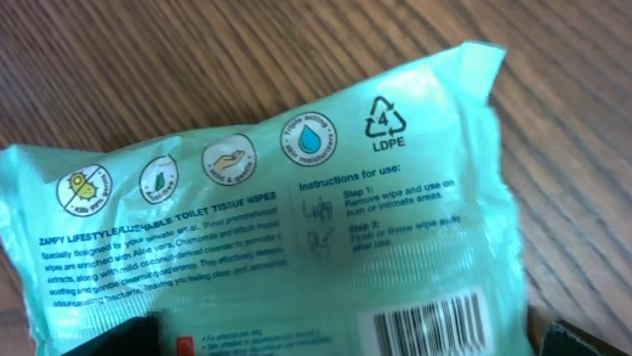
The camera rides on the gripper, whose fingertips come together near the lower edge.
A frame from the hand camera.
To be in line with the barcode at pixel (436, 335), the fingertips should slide 0.022m to the right.
